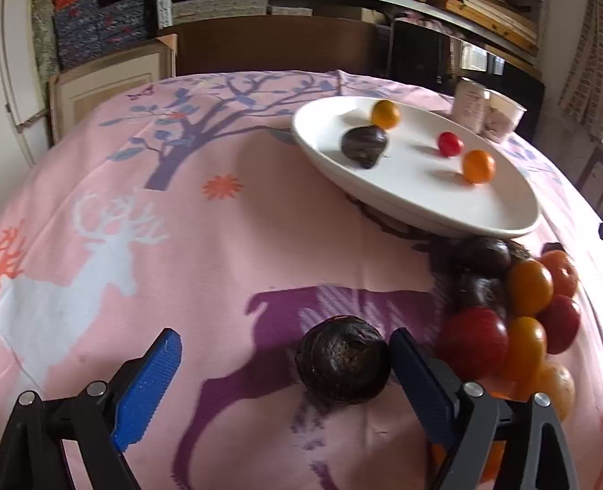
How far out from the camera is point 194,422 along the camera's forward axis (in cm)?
9.9

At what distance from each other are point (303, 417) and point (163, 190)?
19.7 cm

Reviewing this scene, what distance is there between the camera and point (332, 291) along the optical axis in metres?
0.16

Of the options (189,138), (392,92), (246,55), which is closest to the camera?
(189,138)

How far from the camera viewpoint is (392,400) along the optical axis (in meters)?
0.11

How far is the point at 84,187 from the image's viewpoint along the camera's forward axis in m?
0.20

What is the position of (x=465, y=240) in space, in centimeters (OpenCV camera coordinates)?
(10.2, -0.4, 15.2)

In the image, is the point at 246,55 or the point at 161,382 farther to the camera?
the point at 246,55

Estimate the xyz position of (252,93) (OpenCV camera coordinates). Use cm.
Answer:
(-7.5, -24.5, 39.5)

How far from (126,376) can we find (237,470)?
6.4cm

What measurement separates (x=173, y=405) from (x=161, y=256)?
9.5cm

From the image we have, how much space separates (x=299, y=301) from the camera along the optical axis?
149 millimetres

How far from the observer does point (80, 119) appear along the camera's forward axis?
2.763 ft

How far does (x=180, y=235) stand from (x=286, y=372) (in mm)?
114

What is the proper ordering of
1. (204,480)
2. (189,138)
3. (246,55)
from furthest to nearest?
(246,55), (189,138), (204,480)

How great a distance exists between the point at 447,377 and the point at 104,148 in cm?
36.9

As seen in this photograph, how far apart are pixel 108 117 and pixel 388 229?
433 mm

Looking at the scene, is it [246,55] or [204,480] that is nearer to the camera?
[204,480]

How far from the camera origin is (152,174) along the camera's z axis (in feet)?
0.73

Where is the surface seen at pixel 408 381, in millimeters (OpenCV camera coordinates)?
(41, 50, 89)

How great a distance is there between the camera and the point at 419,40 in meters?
1.78

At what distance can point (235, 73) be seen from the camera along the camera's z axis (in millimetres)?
479

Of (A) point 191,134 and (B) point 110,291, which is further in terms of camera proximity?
(A) point 191,134
